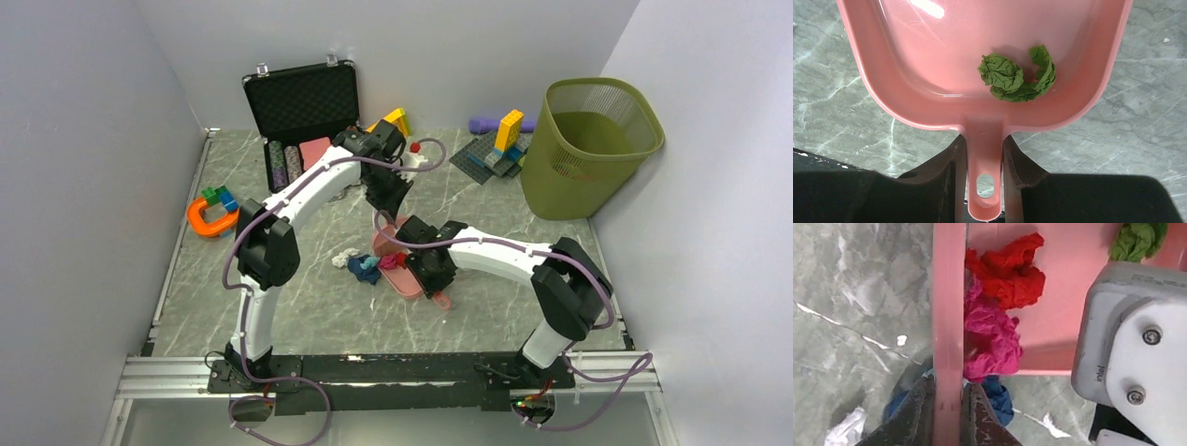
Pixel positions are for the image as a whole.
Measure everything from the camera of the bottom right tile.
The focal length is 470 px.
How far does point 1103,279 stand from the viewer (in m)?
0.140

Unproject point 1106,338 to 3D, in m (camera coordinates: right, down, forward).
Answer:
(0.034, 0.001, 0.141)

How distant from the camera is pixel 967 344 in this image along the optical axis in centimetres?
25.0

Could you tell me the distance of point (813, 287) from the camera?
9.67 inches

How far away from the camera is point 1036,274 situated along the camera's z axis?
0.885 ft

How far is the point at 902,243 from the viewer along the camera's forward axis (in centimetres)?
24.9

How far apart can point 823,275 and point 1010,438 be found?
0.594 ft

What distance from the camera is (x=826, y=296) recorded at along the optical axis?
250mm

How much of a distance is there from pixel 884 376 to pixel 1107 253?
0.153 metres

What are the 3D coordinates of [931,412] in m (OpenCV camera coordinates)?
(-0.014, 0.019, 0.112)

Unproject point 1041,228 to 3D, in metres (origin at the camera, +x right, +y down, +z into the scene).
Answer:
(0.029, -0.060, 0.267)

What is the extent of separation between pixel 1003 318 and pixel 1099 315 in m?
0.119

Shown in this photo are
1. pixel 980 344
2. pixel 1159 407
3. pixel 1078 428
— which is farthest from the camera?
pixel 1078 428

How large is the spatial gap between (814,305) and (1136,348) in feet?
0.590

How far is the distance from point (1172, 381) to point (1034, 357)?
0.550 ft

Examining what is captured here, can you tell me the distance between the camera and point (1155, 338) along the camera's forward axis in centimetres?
13.2

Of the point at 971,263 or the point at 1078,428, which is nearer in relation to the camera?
the point at 971,263

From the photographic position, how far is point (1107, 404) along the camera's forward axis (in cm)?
14.8

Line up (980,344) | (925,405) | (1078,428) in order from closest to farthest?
(925,405) → (980,344) → (1078,428)

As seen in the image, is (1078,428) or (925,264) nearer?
(925,264)

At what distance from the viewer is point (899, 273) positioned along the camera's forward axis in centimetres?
25.6

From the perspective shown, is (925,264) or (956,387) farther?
(925,264)
